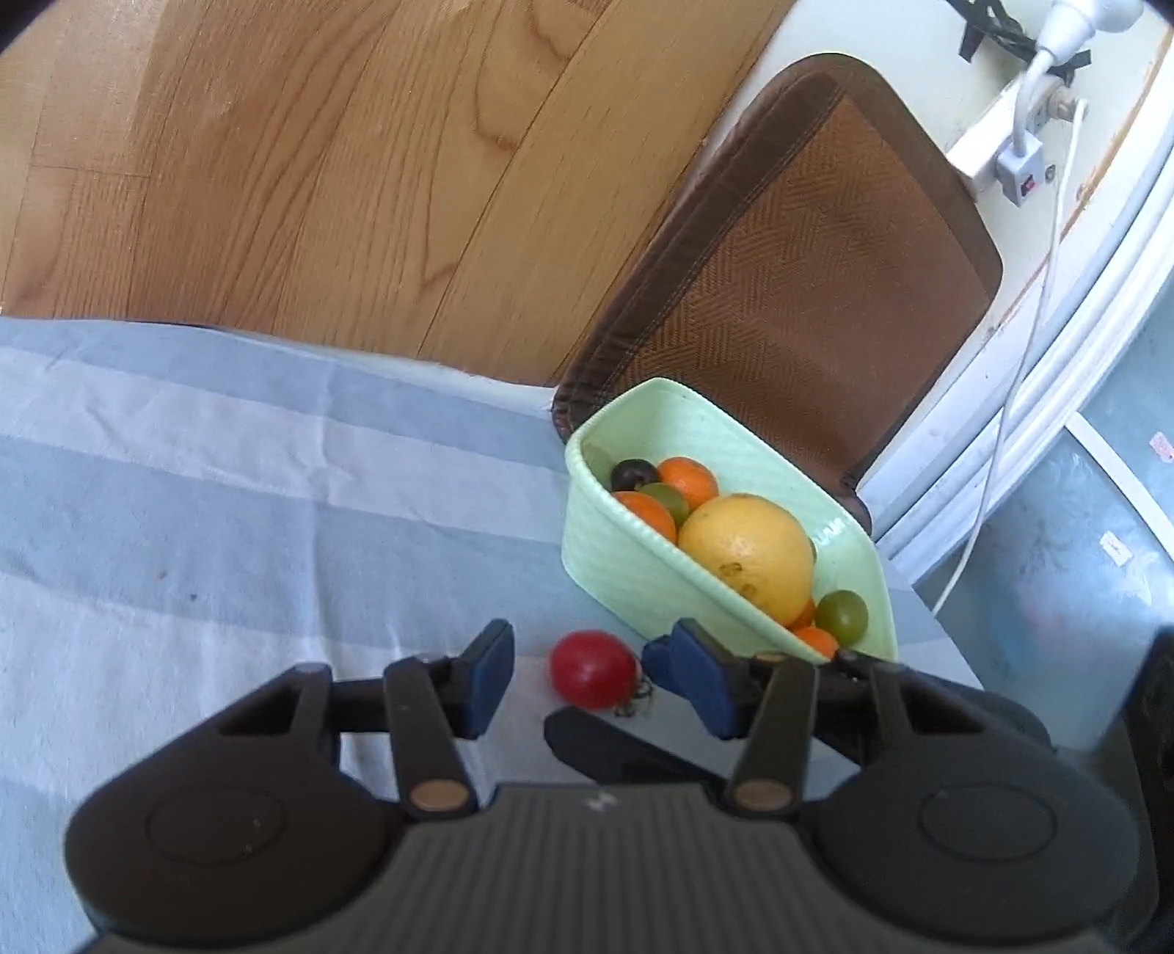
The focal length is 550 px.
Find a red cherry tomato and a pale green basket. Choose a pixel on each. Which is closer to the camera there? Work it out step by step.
Red cherry tomato: pixel (593, 667), depth ≈ 16.7 cm
Pale green basket: pixel (613, 555), depth ≈ 20.1 cm
Comparison: 16.7 < 20.1
Answer: red cherry tomato
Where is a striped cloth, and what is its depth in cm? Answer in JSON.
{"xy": [218, 511], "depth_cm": 15.4}
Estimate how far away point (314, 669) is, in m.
0.089
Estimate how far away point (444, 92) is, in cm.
19.3
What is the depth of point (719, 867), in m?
0.047
